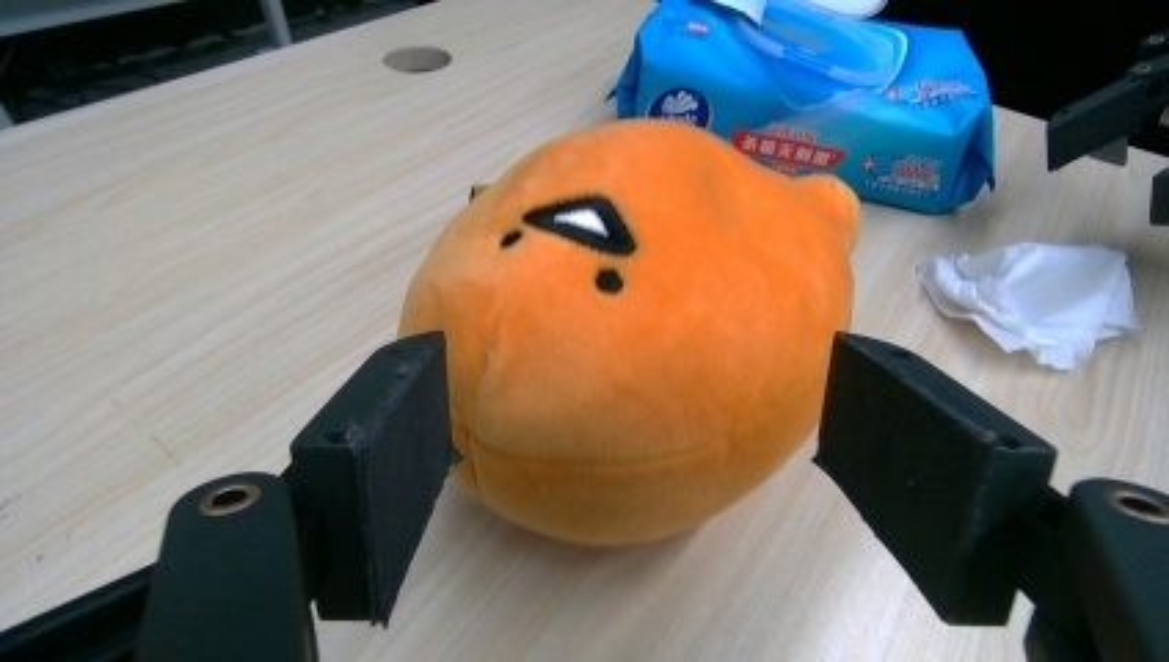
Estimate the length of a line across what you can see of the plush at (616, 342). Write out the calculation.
True size ≈ 10.9 cm
Edges: (552, 537), (688, 129)
Apparent size = √((688 − 552)² + (537 − 129)²) = 430 px
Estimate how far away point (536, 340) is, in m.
0.125
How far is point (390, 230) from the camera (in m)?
0.296
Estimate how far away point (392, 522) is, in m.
0.073
